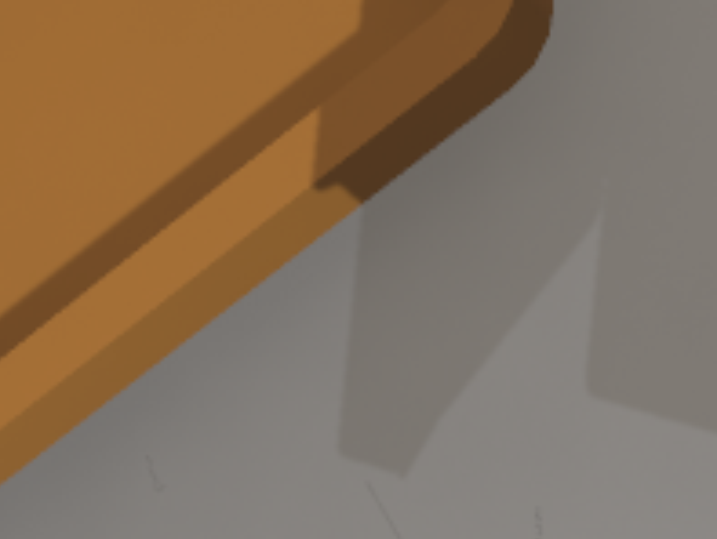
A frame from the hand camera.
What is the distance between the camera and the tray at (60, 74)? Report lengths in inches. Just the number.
7.7
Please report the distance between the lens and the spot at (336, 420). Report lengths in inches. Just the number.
6.9
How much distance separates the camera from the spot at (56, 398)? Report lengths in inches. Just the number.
7.1
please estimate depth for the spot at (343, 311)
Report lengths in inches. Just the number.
7.0
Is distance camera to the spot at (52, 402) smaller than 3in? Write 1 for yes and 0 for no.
0
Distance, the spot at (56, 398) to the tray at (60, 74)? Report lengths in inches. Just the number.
1.7
